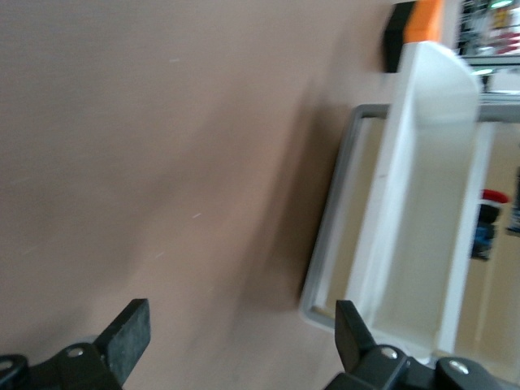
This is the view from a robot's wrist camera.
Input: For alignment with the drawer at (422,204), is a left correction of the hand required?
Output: No.
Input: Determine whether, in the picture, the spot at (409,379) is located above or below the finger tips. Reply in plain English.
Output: In the picture, the spot at (409,379) is below the finger tips.
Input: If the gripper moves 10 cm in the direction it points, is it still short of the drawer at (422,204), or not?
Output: Yes.
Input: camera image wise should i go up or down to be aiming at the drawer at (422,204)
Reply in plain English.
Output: Up in the wrist-cam view.
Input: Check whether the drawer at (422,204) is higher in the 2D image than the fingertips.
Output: Yes.
